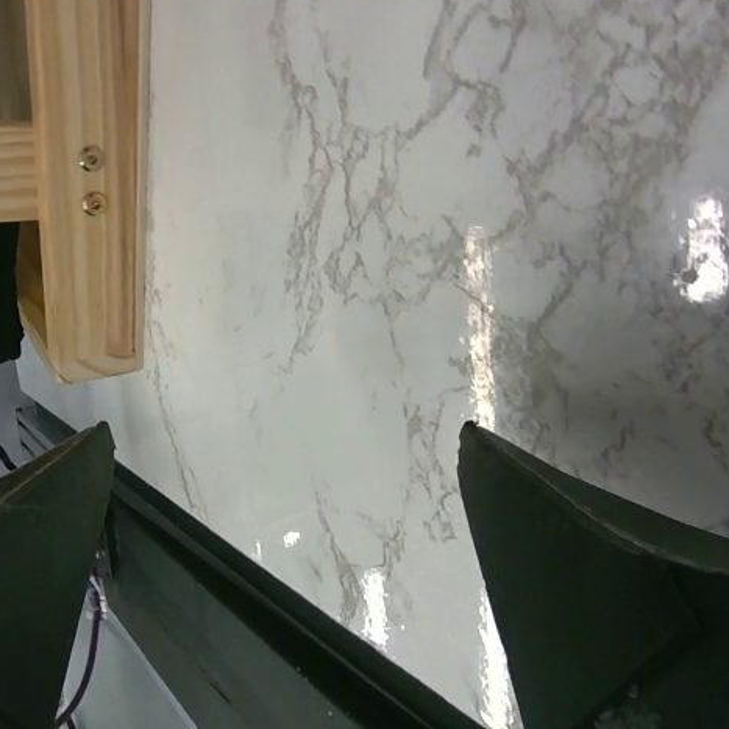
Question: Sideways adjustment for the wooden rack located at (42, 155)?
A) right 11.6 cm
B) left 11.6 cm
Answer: B

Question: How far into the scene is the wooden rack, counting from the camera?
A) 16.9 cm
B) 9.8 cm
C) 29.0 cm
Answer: C

